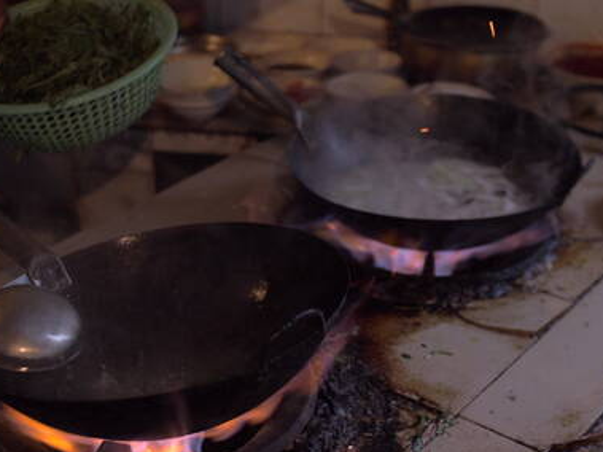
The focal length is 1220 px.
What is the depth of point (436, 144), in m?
1.63
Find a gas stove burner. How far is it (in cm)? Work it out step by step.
Location: (443, 264)
Opposite edges: (309, 229), (551, 258)
Span in pixels = sqrt((551 - 309)**2 + (258 - 229)**2) = 244 px
Actual span ~ 28.1 cm
Depth = focal length * actual span / span in pixels = 1220 * 28.1 / 244 = 140.5 cm
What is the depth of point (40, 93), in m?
1.30
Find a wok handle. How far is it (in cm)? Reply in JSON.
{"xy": [13, 241], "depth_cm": 118.1}
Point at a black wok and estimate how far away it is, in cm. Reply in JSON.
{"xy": [182, 328], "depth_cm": 127.5}
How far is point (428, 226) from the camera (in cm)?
131.3
